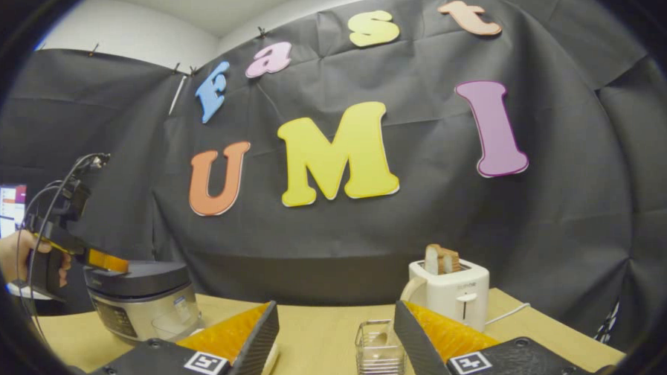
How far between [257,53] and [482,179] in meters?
1.120

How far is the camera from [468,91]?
0.546 meters

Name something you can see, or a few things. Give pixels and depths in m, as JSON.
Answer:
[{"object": "chopstick holder", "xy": [379, 352], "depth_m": 0.251}]

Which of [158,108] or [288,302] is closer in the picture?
[288,302]

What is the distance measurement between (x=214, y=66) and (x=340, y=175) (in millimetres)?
1126

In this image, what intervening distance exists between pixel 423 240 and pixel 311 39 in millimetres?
975

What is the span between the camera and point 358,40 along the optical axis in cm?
77.3

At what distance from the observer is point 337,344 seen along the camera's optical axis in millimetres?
393

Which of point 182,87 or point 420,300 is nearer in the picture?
point 420,300

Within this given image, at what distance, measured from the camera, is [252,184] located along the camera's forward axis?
801 millimetres

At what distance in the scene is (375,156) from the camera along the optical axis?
0.646 meters

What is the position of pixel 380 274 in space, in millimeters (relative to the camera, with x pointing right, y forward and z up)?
(126, 602, -259)

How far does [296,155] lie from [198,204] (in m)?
0.475

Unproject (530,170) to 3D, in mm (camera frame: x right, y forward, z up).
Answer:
(513, 488, 71)

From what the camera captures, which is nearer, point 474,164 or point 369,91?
point 474,164

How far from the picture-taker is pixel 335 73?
0.776m

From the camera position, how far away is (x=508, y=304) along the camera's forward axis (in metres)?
0.424

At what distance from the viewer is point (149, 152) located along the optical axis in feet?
3.239
